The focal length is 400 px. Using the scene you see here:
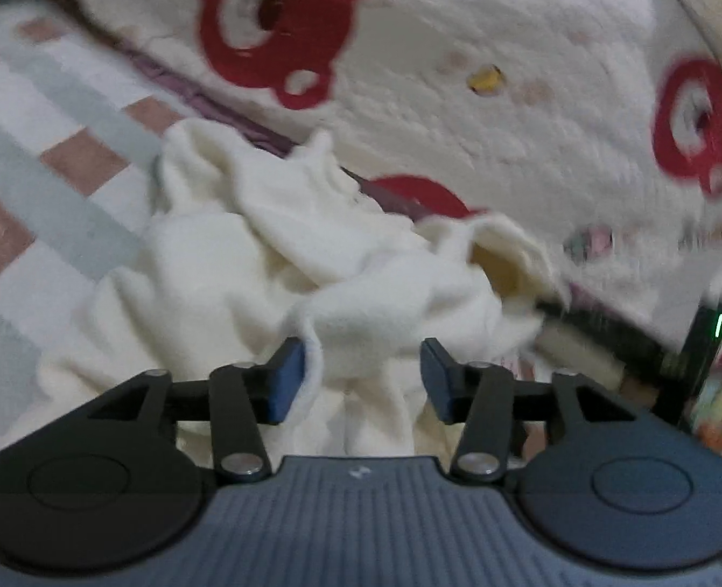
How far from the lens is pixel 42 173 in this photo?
0.816 ft

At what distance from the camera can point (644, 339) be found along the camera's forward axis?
0.264 meters

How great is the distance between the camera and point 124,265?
26.4cm

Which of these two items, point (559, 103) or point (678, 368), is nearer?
point (678, 368)

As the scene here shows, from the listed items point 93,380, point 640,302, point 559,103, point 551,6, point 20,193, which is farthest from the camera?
point 640,302

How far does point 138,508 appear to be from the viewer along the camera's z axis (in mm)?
48

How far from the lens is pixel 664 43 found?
0.343 meters

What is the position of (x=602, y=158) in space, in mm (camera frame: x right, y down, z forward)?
(319, -171, 441)

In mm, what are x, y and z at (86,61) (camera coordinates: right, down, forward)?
(-346, -282, 357)

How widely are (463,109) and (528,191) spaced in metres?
0.138

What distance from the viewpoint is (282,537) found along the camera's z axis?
0.048 meters

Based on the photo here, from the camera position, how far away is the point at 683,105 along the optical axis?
0.382 meters

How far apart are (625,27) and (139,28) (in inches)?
25.41

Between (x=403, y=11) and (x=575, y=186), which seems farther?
(x=575, y=186)

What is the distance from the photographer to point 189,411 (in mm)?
89

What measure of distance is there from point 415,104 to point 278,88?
0.172 m

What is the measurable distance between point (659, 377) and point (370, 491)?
0.988 feet

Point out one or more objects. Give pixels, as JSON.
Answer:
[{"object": "bed", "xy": [4, 147]}]
